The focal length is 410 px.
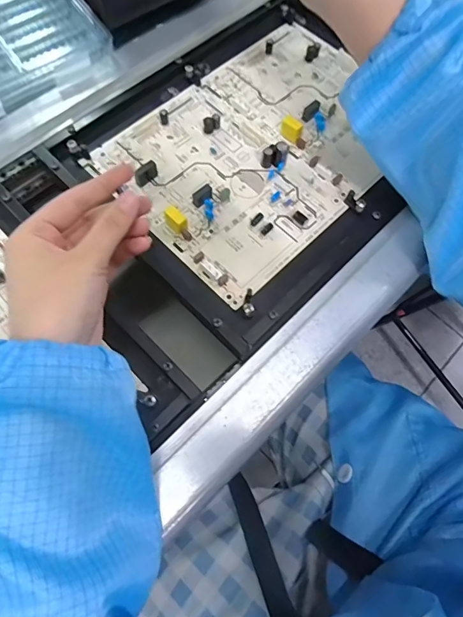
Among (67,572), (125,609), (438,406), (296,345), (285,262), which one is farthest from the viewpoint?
(438,406)

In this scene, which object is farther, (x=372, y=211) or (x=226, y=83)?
(x=226, y=83)

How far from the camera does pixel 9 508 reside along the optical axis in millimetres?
188

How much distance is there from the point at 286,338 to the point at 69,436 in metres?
0.165

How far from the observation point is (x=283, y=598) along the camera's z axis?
373 mm

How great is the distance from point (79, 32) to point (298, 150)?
23.2 cm

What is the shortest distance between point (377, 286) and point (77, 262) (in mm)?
225

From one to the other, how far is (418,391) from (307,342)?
86.8 centimetres

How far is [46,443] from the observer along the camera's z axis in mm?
202

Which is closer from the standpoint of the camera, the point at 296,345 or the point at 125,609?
the point at 125,609

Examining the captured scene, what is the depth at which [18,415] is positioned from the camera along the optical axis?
0.654 ft

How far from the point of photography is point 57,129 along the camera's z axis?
1.243 ft

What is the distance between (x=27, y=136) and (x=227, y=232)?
0.664ft

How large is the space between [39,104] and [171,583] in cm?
48.5

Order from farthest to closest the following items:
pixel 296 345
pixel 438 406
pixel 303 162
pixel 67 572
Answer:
pixel 438 406, pixel 303 162, pixel 296 345, pixel 67 572

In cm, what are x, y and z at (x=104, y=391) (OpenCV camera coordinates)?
(-6.3, 4.1, 20.5)

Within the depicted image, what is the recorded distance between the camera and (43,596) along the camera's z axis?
17.8 cm

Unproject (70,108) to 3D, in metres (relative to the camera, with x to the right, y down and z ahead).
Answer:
(-0.150, -0.187, 0.386)

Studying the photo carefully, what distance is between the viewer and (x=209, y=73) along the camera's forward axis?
1.381 feet

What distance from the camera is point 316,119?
39.3 centimetres

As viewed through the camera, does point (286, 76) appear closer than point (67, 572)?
No

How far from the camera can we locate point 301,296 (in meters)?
0.326

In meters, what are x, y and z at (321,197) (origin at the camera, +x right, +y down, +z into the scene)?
(0.080, -0.099, 0.370)
